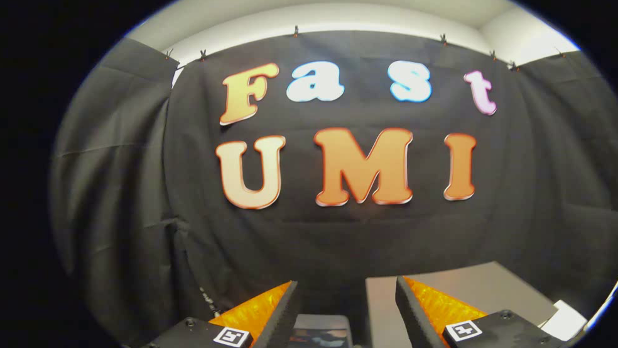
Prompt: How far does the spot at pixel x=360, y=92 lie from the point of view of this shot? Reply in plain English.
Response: That's 774 mm.

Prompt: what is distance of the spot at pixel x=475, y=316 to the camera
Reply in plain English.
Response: I'd say 48 mm.

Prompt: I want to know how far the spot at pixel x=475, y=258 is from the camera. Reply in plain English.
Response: It's about 633 mm away.

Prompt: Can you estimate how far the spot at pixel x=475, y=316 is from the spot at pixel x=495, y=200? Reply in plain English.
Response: My estimate is 965 mm.

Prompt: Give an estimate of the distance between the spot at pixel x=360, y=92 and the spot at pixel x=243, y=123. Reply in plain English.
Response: Straight line: 525 mm.

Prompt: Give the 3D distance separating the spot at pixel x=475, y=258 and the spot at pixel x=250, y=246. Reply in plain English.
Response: Around 1084 mm.

